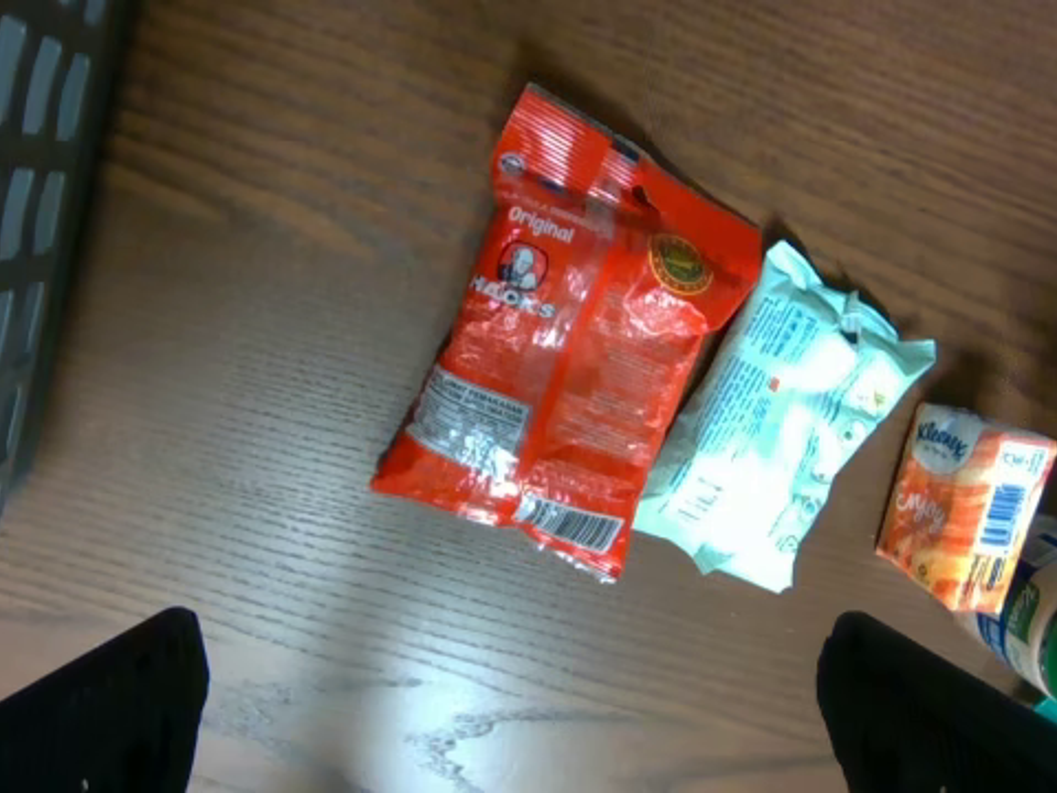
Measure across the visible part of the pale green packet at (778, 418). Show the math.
Actual size ≈ 12.6 cm
Endpoints: (692, 553), (856, 298)
Size in the image = √((856 - 692)² + (553 - 298)²) = 303 px
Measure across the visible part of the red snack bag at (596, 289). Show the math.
Actual size ≈ 14.9 cm
Endpoints: (508, 522), (647, 158)
Size in the image = √((647 - 508)² + (522 - 158)²) = 390 px
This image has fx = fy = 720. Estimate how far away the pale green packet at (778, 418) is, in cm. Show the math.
Depth = focal length · actual size / size in the image = 720 · 12.6 / 303 = 29.9 cm
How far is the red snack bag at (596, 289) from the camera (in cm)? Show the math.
Depth = focal length · actual size / size in the image = 720 · 14.9 / 390 = 27.5 cm
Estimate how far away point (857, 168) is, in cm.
29.2
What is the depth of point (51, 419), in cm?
29.1
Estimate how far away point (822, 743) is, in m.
0.35
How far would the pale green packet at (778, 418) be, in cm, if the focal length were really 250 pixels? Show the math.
Depth = focal length · actual size / size in the image = 250 · 12.6 / 303 = 10.4 cm
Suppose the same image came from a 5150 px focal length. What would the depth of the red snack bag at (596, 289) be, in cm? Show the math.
Depth = focal length · actual size / size in the image = 5150 · 14.9 / 390 = 196.8 cm
